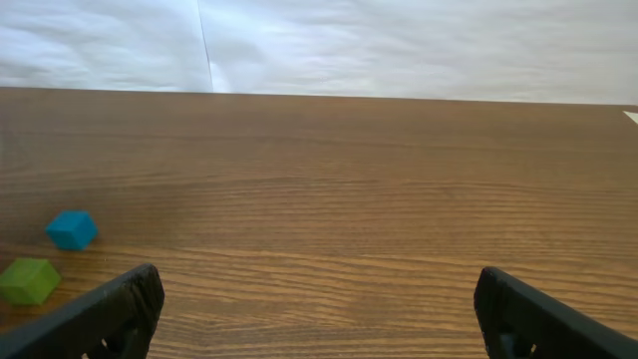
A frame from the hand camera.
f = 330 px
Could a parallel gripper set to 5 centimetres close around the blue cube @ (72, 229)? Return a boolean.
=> true
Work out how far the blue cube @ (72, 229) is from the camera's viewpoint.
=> about 30.2 centimetres
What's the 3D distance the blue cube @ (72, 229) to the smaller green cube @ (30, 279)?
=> about 5.5 centimetres
